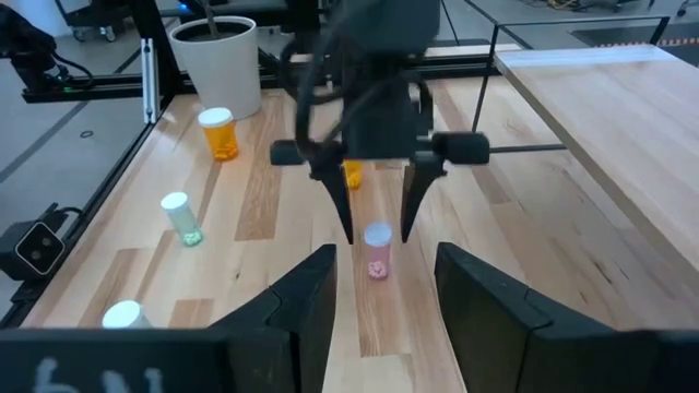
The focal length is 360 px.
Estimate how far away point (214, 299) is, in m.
0.348
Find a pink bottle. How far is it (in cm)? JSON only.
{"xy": [377, 233], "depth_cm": 32.8}
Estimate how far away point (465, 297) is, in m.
0.082
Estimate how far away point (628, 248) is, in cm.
38.3
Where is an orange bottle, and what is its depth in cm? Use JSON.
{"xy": [216, 123], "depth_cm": 48.5}
